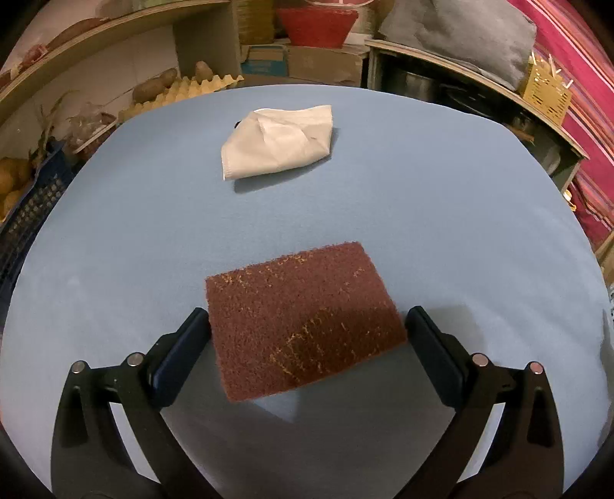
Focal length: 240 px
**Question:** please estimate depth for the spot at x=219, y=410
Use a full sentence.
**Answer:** In camera coordinates, the spot at x=219, y=410 has a depth of 0.085 metres.

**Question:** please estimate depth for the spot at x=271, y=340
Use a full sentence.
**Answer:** In camera coordinates, the spot at x=271, y=340 has a depth of 0.094 metres.

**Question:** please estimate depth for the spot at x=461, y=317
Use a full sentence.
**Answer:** In camera coordinates, the spot at x=461, y=317 has a depth of 0.107 metres.

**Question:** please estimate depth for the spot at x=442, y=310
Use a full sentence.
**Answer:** In camera coordinates, the spot at x=442, y=310 has a depth of 0.111 metres.

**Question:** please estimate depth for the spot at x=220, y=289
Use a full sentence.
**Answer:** In camera coordinates, the spot at x=220, y=289 has a depth of 0.108 metres.

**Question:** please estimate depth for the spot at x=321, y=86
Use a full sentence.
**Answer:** In camera coordinates, the spot at x=321, y=86 has a depth of 0.277 metres.

